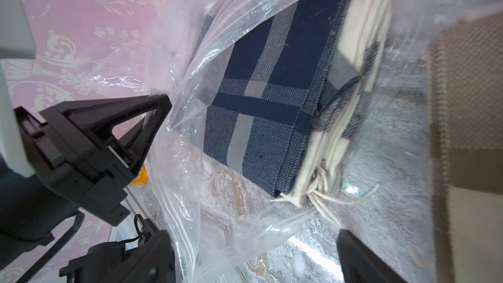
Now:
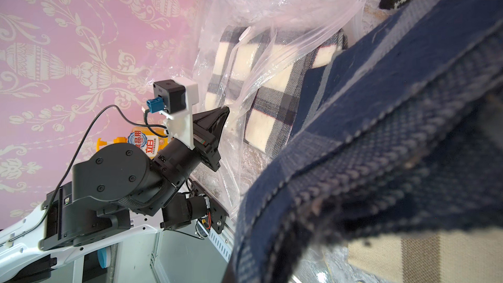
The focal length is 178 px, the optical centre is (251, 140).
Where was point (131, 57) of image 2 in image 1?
[69, 43]
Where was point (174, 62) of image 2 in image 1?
[137, 59]
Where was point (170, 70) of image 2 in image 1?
[129, 69]
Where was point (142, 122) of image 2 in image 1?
hidden
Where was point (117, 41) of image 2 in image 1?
[47, 18]
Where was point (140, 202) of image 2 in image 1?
moved
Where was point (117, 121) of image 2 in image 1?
hidden
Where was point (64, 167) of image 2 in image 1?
out of view
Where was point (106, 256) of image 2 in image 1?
out of view
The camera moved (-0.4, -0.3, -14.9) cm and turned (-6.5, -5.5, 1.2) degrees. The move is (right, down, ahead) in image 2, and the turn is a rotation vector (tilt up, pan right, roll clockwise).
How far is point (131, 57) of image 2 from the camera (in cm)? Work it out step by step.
In image 1: (69, 43)
Lens distortion: small, but non-square pixels can throw off triangulation
Estimated depth ≈ 59.6 cm
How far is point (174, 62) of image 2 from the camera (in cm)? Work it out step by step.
In image 1: (137, 59)
Lens distortion: small, but non-square pixels can throw off triangulation
Estimated depth ≈ 70.6 cm
